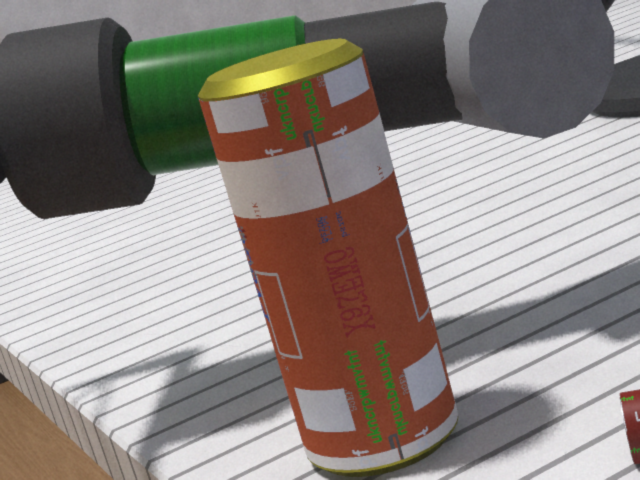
The 3D distance between the can located at <331, 256> and the surface at <291, 165> comes to 0.03m.
Measured from the camera, the can located at <331, 256> is 0.38m away.
The range offset of the surface at <592, 121> beyond the surface at <211, 389> is 0.26m.
The straight-line distance between the surface at <356, 85> and the surface at <211, 389> is 0.18m.
From the lens, the surface at <291, 165> is about 0.37m away.
In this photo, of the surface at <219, 372> and the surface at <181, 59>, the one closer to the camera is the surface at <181, 59>.
The depth of the surface at <356, 85> is 0.38m.
From where the picture was taken, the surface at <255, 403> is about 0.49m away.
